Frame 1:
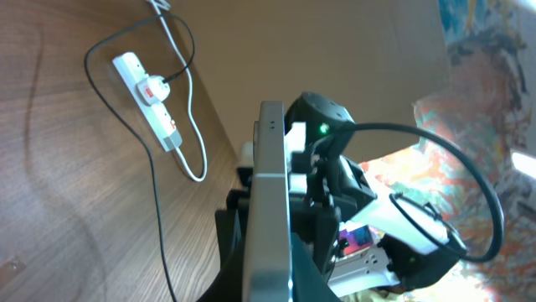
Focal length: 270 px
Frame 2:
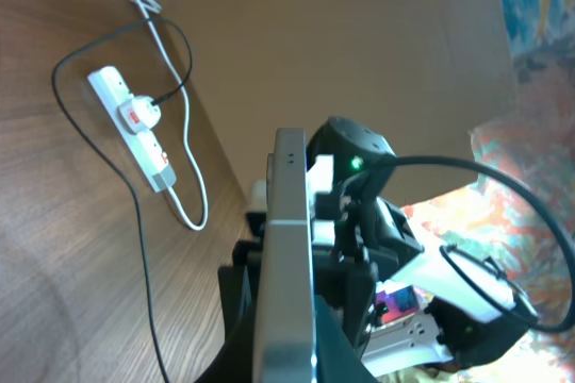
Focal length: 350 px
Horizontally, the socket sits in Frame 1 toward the left.
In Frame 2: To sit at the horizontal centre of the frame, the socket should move right.
